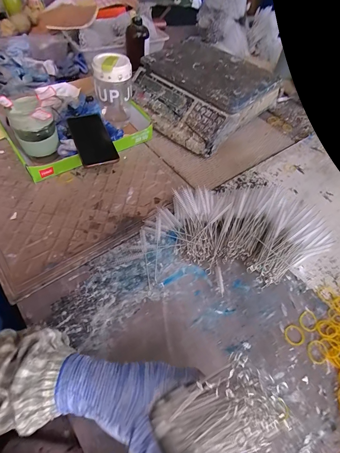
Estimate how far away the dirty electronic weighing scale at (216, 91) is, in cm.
70.6
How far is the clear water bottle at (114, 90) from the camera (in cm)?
63.4
